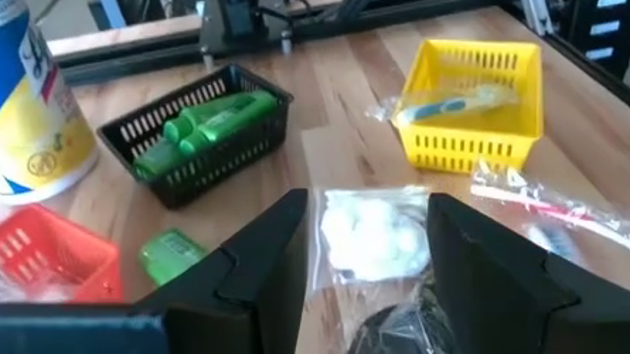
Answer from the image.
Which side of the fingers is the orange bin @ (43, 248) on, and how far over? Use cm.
Left 23.0 cm

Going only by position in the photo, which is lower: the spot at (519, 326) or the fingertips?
The spot at (519, 326)

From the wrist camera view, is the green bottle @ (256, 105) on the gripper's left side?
Yes

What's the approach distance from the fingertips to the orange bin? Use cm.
20.3 cm

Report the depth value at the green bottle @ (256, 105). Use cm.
42.1 cm

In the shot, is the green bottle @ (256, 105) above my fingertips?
Yes

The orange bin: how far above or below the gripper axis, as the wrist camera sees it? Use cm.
Down 14.3 cm

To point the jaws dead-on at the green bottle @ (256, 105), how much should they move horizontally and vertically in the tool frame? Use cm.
Left 7.6 cm / down 5.9 cm

